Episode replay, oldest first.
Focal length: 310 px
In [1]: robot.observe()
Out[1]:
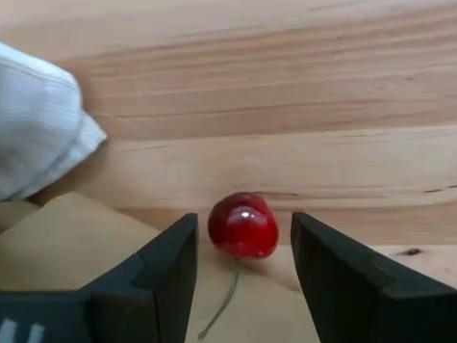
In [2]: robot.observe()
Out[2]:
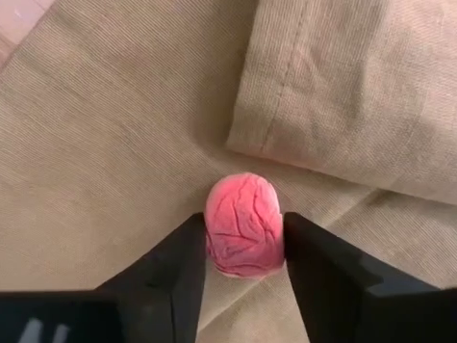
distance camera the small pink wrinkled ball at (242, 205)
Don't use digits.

ninety-seven millimetres

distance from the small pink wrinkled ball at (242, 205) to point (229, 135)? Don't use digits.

twenty-two millimetres

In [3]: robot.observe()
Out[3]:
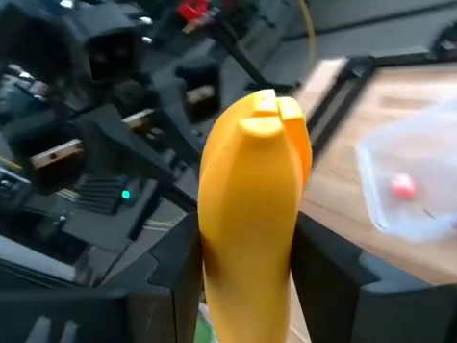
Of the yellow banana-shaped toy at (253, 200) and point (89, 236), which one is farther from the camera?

point (89, 236)

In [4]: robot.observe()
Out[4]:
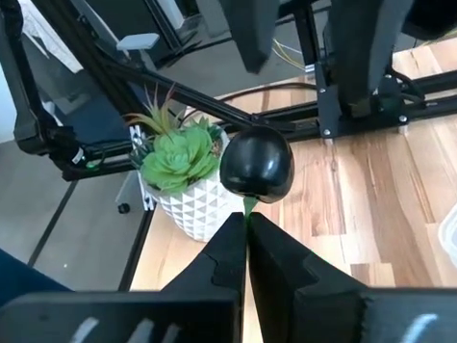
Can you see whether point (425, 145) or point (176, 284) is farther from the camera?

point (425, 145)

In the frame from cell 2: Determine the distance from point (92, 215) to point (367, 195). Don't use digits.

ninety-nine millimetres

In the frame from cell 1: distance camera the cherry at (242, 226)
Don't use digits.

one hundred four millimetres

